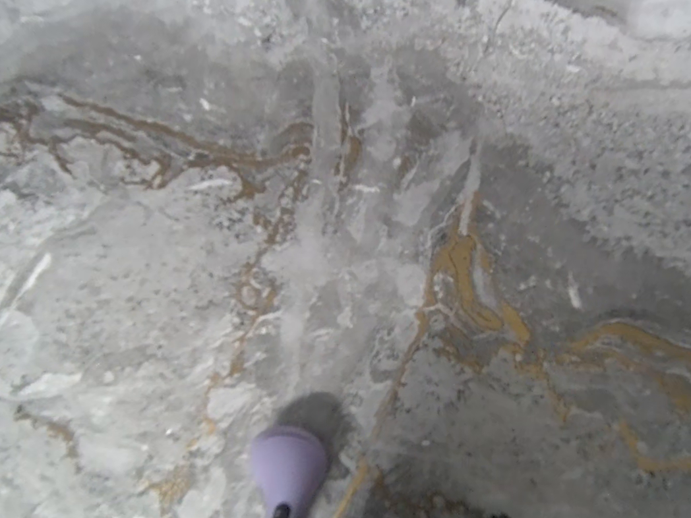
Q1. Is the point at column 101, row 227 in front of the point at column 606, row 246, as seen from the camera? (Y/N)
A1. N

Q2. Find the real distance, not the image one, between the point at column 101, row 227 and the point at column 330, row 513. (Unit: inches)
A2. 3

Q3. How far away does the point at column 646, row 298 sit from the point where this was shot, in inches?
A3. 4

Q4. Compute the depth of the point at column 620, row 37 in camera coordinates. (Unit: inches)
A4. 4

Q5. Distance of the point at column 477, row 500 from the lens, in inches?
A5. 4

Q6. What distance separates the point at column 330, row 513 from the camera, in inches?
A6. 4

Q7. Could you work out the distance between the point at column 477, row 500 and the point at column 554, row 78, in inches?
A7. 4

